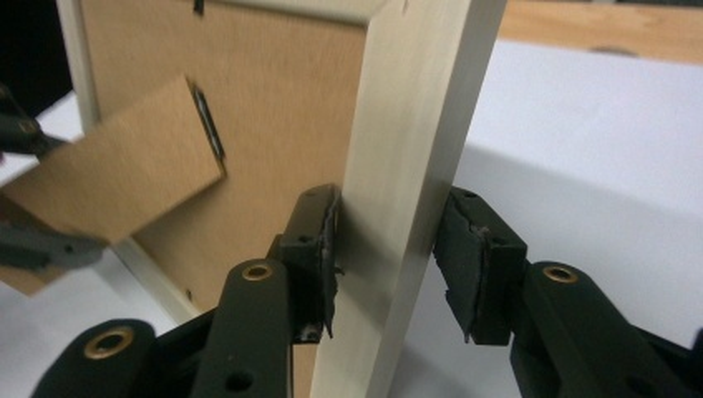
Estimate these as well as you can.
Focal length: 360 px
Figure out whether the surface at (x=22, y=247) or the surface at (x=539, y=196) is nearer the camera. the surface at (x=22, y=247)
distance camera the surface at (x=325, y=211) 3.5 in
Distance from the surface at (x=700, y=151) to the surface at (x=325, y=211)? 8.9 in
What's the depth to the surface at (x=30, y=264)? 6.2 in
checking depth order, the surface at (x=307, y=128) or the surface at (x=700, y=151) nearer the camera? the surface at (x=307, y=128)
Need depth of the surface at (x=456, y=226) from the camera. 3.4 in
